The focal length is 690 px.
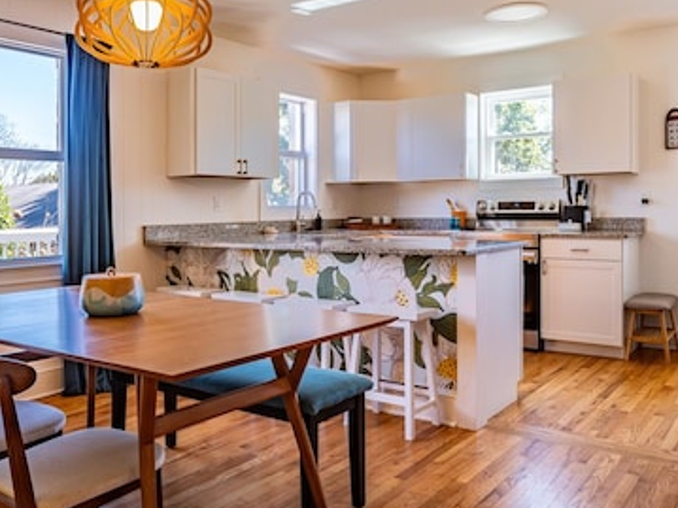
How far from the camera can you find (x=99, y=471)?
176 centimetres

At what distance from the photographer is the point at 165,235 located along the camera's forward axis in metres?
4.75

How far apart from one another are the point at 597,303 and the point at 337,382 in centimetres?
322

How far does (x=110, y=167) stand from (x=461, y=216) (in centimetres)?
312

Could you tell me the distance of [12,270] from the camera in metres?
3.98

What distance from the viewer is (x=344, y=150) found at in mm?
6388

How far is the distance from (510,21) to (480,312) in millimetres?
2515

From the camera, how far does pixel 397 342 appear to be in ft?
12.5

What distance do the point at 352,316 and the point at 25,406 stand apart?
110 centimetres

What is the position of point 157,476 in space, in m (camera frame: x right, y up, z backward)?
(-0.48, -0.59, -1.82)

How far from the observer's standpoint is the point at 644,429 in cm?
339

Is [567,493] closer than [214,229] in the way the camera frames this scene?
Yes

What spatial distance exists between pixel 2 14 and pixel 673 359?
489cm

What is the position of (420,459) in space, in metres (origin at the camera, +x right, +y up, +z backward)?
(0.37, -0.93, -3.06)

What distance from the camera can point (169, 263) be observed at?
4848 mm

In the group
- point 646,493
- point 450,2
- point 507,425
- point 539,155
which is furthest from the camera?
point 539,155

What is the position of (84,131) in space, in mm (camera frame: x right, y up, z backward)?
(-1525, 731, -4180)

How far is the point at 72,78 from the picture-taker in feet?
13.6

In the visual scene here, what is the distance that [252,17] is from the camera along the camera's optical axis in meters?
4.84

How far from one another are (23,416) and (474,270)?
6.99 ft

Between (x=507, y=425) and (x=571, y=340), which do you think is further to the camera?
(x=571, y=340)

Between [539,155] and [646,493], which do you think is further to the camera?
[539,155]

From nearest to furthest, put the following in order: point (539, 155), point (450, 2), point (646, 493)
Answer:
point (646, 493), point (450, 2), point (539, 155)
